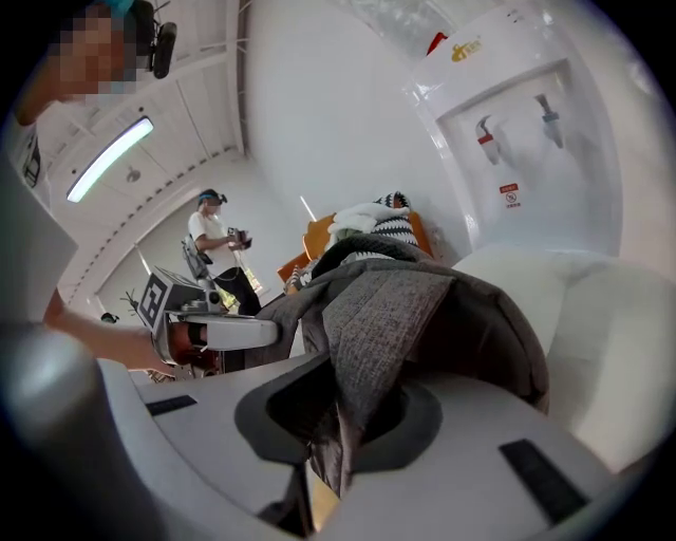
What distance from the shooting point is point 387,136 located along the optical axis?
0.54m

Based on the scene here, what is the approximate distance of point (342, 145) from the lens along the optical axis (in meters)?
0.75

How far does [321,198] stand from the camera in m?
1.29

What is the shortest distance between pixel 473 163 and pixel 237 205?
3009 mm

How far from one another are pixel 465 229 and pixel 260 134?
7.686 feet

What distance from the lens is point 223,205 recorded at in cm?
219.5

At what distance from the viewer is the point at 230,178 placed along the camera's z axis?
7.065ft

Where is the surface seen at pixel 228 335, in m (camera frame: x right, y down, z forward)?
(-0.112, 0.061, 0.134)

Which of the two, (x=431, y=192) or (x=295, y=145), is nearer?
(x=431, y=192)

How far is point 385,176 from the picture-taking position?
68.3 centimetres

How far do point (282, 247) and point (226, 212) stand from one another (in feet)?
3.73

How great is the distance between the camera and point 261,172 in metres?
2.28

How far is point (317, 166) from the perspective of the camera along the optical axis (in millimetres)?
1058

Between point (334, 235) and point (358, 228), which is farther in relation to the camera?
point (334, 235)

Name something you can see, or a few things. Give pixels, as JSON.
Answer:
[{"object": "white water dispenser", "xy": [517, 115]}]

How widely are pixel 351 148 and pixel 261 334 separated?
945mm

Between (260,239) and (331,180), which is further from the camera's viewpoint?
(260,239)

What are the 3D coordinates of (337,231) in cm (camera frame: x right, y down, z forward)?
(-1.7, -18.4, 68.8)
